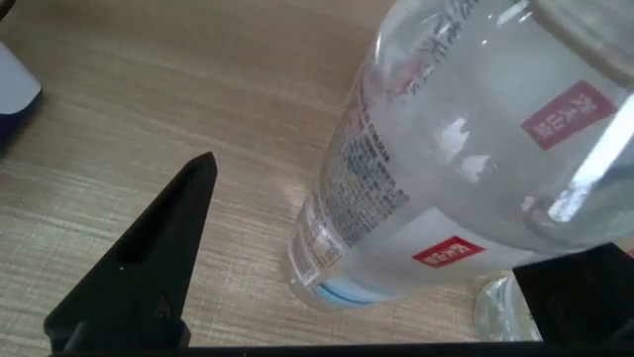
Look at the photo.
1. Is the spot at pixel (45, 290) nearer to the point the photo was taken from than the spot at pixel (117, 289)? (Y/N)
N
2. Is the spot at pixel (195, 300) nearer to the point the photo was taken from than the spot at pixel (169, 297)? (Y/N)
N
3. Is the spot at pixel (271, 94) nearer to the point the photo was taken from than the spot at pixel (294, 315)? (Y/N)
N
